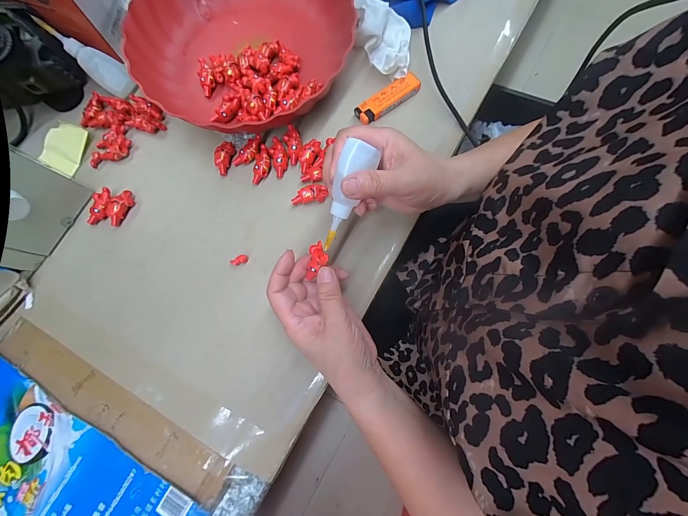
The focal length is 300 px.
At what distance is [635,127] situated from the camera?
0.180 m

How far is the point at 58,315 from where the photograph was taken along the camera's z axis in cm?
31.4

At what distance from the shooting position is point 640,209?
0.143 metres

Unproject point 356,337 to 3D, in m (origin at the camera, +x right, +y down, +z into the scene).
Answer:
(0.010, 0.065, 0.242)

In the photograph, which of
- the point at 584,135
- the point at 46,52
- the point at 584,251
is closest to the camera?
the point at 584,251

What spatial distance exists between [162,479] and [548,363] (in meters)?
0.334

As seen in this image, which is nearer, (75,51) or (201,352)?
(201,352)

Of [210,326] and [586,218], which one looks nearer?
[586,218]

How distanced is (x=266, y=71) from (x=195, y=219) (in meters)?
0.184

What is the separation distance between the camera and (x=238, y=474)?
27.8 centimetres

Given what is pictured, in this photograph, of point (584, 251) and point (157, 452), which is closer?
point (584, 251)

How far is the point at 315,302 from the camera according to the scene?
28.1 centimetres

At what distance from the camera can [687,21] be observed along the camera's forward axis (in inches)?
7.05

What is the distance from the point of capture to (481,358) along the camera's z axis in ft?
0.641

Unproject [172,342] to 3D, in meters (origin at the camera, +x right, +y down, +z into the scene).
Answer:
(-0.174, 0.086, 0.301)

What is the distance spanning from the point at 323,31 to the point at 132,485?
1.698 feet

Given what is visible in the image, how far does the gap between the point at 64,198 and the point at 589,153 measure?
480mm

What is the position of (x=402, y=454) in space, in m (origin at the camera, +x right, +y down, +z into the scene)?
(0.050, 0.166, 0.251)

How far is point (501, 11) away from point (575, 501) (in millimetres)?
491

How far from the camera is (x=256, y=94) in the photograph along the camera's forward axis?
328mm

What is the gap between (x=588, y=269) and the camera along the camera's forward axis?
0.516 ft

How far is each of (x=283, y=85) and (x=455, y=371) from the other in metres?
0.340

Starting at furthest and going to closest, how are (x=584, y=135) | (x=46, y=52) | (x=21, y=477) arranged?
(x=46, y=52)
(x=21, y=477)
(x=584, y=135)
